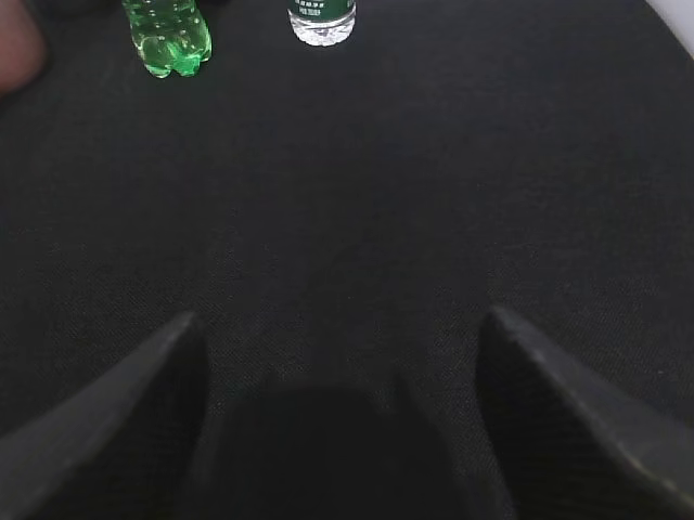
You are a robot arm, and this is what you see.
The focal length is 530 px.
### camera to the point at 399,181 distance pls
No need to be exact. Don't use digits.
Thirty-four centimetres

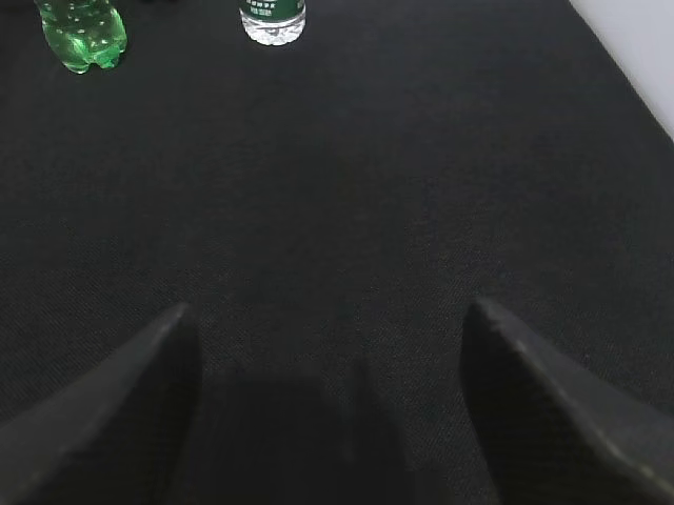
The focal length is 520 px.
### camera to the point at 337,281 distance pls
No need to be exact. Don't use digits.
Thirty centimetres

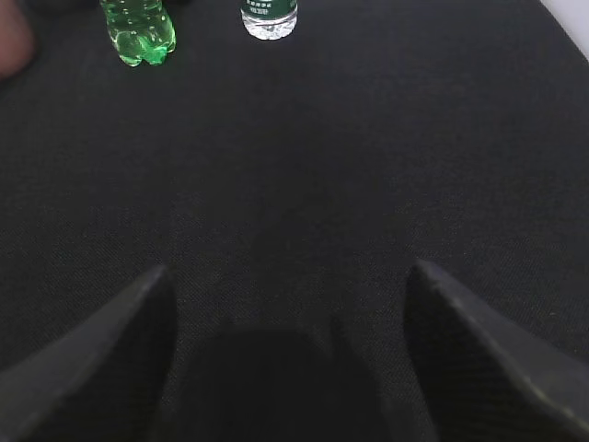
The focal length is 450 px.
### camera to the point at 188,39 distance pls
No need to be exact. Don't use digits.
Forty-four centimetres

